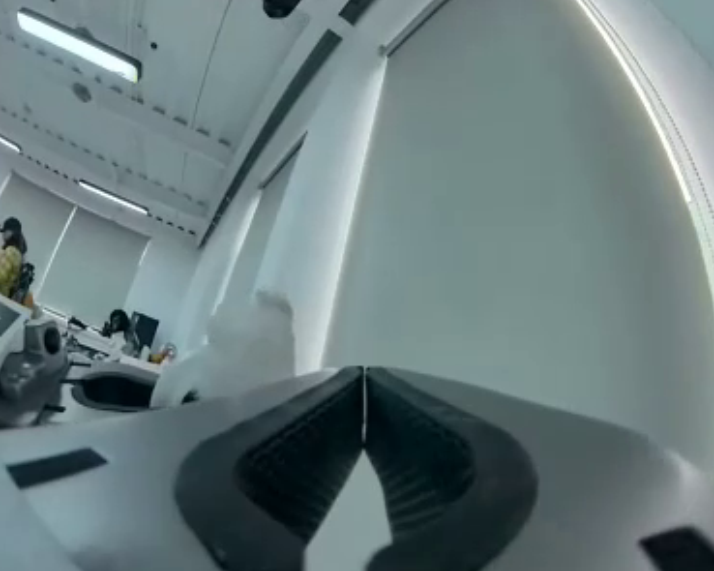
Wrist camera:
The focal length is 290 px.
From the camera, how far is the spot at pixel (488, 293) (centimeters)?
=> It's roughly 39.6 cm from the lens.
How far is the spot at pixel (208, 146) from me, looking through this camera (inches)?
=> Its depth is about 89.1 in.
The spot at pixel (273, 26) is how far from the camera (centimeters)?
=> About 115.8 cm from the camera.
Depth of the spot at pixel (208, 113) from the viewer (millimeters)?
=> Roughly 1927 mm from the viewpoint.
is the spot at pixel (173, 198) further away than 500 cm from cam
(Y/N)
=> N.
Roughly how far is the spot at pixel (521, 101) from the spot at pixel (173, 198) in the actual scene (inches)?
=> About 168.2 in.
